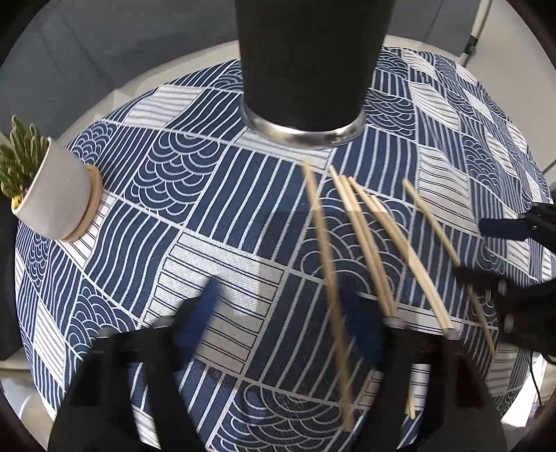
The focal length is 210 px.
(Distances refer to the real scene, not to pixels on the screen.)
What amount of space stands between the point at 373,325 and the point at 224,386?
0.10 metres

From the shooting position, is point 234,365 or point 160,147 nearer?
point 234,365

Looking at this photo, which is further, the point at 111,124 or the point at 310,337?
the point at 111,124

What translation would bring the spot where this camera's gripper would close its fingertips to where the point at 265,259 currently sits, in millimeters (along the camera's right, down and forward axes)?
(-7, -15, -2)

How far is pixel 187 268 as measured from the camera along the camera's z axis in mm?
126

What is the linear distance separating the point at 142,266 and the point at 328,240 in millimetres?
127

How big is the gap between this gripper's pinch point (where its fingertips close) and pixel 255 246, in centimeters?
2.6

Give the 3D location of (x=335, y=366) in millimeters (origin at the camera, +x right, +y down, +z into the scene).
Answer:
(35, 84, 105)

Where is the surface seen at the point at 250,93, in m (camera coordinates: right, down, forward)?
(-0.021, -0.102, 0.140)

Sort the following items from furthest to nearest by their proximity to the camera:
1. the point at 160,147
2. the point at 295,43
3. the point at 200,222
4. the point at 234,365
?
1. the point at 160,147
2. the point at 200,222
3. the point at 234,365
4. the point at 295,43

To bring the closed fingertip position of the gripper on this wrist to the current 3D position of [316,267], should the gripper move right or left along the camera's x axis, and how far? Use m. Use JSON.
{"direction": "right", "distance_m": 0.024}

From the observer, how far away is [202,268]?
0.413ft

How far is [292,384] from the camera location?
0.10m

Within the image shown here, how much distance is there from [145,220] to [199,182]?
0.165 ft

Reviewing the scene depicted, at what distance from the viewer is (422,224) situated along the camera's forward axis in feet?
0.45

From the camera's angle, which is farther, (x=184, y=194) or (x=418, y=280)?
(x=184, y=194)

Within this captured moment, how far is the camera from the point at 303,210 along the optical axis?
0.14 metres

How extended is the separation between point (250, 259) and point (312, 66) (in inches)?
4.86

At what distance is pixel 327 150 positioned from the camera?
15.6 cm

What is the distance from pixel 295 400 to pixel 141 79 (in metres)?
0.41

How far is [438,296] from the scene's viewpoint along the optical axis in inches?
4.55

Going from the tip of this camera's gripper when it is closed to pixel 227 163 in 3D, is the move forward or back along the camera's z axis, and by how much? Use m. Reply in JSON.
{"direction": "forward", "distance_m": 0.021}

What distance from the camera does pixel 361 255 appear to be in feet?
0.42

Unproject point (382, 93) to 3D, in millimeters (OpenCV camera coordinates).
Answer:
(121, -153, 190)

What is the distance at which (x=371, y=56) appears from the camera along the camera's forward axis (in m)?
0.10

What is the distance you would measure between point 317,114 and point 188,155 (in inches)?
4.09

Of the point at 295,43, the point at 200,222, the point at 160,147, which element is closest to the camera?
the point at 295,43
